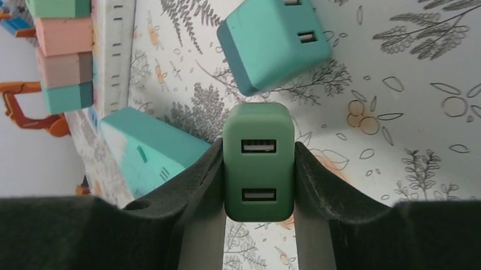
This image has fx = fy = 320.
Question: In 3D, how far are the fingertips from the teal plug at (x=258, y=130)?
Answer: About 35 millimeters

